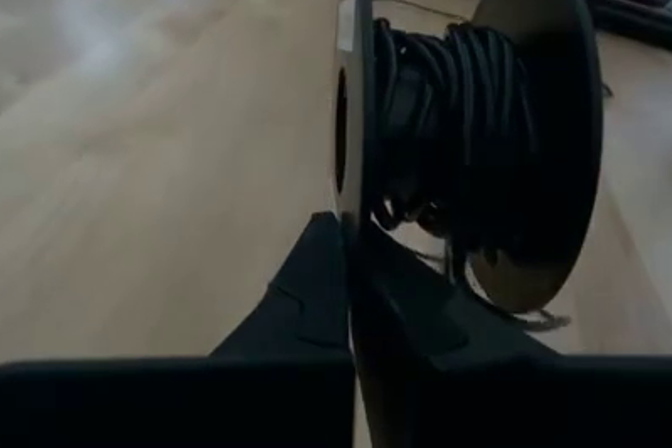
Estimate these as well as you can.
What's the fingertip-to-target distance if the target is the round black spool @ x=450, y=128? (in m) Format: JSON Answer: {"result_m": 0.030}
